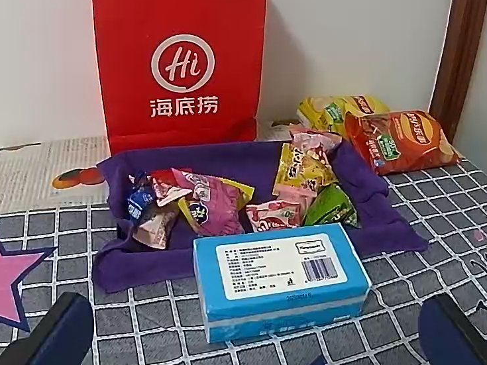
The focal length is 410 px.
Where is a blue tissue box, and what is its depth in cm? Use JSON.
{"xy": [261, 283], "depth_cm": 35.6}
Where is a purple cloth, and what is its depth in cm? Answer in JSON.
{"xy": [124, 261], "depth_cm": 39.5}
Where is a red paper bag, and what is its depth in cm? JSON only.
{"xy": [176, 34], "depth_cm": 49.1}
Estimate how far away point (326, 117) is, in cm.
65.7
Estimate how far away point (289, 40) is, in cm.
67.8
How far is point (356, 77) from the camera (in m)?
0.766
